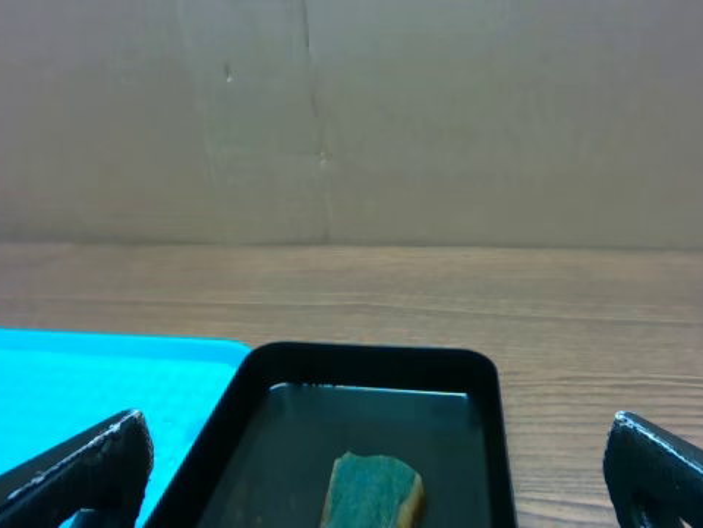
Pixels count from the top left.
Camera distance of pixel column 640, row 390? [cm] No need to be exact.
Answer: 36 centimetres from the camera.
I'm trying to figure out if pixel column 413, row 440 or the sponge near column 372, row 492 is closer to the camera. Which?
Answer: The sponge near column 372, row 492 is closer to the camera.
For this image, determine the depth of pixel column 141, row 94. [cm] No need to be exact.
Answer: Looks like 61 centimetres.
Range to pixel column 170, row 317? [cm] No need to be exact.
Answer: 51 centimetres from the camera.
What distance is pixel column 188, row 411 from the camera at? [cm] No need to be exact.
Answer: Looks like 37 centimetres.
How far would I have to move to get from pixel column 141, row 94 to the sponge near column 372, row 492 in a straight line? [cm] No need to be exact.
Answer: About 56 centimetres apart.
Estimate how far from the lens pixel column 488, row 405 is. [cm] No need to be exact.
Answer: The camera is 33 centimetres from pixel column 488, row 405.
